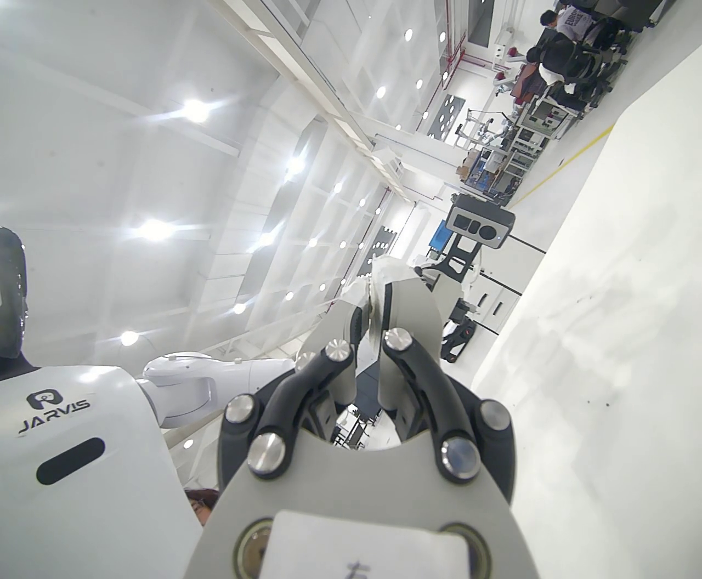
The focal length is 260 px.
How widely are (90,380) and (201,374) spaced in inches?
7.18

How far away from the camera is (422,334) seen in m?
0.106

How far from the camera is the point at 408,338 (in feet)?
0.334

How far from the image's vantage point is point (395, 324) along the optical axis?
11.2cm

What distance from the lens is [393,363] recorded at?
0.098 m

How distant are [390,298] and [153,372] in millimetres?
541

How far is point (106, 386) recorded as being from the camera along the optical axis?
0.343m

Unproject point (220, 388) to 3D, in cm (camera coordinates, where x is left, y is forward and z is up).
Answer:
(26.2, 50.7, -22.7)

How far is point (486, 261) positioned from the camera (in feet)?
7.670

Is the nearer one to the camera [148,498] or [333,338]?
[333,338]

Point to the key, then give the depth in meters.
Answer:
[375, 322], 0.133 meters

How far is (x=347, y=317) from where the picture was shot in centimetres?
11.8

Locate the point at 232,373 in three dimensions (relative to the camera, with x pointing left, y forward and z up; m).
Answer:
(0.243, 0.520, -0.200)

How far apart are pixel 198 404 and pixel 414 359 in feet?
1.846

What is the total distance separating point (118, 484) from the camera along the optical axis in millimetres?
287

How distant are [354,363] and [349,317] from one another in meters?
0.022

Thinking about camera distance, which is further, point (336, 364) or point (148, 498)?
point (148, 498)
